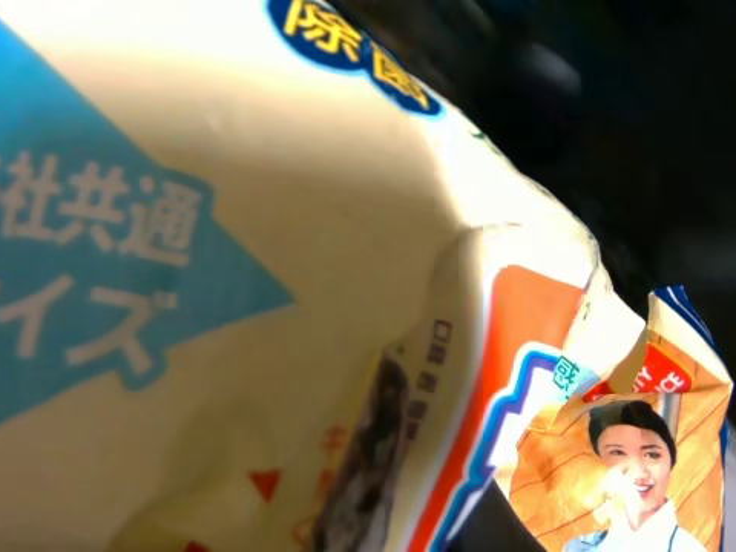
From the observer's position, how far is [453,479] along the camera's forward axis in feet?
0.21

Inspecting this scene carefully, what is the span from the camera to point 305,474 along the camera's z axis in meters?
0.06

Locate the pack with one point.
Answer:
[201,307]

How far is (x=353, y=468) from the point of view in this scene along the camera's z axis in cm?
6.4

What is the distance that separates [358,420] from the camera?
65mm

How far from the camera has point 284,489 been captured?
0.207ft

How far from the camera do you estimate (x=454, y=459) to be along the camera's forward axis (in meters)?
0.06

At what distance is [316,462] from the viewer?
0.06 meters
